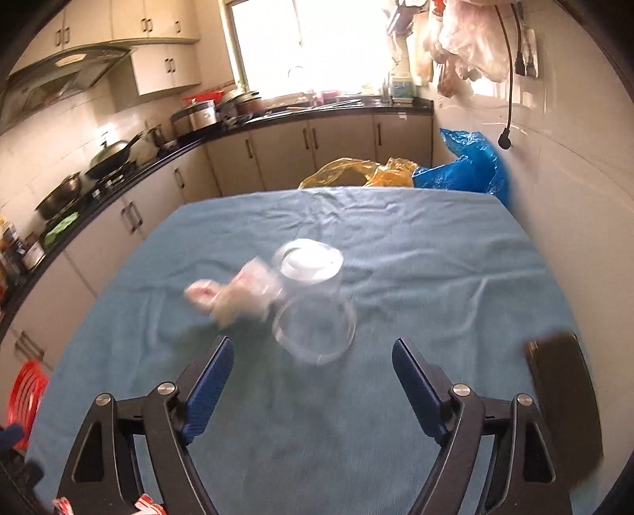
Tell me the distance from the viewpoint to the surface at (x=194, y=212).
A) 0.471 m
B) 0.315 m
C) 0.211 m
A

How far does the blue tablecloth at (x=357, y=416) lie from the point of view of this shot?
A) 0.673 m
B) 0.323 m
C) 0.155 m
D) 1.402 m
C

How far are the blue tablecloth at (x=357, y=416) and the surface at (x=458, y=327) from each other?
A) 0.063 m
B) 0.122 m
B

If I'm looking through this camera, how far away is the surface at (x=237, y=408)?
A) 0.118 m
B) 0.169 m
B

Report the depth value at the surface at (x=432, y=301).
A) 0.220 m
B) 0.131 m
A

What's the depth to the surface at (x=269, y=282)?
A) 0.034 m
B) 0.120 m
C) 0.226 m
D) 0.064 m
C

